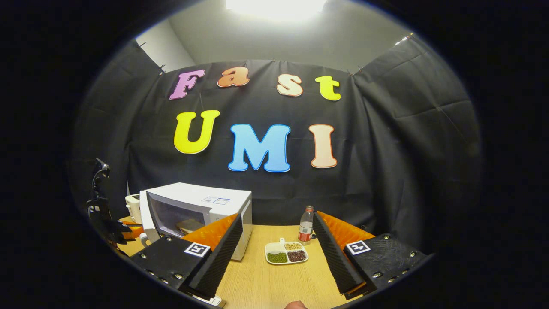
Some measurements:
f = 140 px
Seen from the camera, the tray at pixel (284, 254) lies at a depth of 15.6 inches.
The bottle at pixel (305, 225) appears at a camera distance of 18.6 inches.
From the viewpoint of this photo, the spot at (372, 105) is 28.7 inches away.
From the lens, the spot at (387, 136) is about 24.7 inches away.
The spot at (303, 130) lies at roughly 31.2 inches from the camera.
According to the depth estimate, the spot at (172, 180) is 27.9 inches from the camera.
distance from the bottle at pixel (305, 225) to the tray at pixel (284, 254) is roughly 6.2 inches
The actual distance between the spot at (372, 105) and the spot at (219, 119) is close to 40.7 inches.
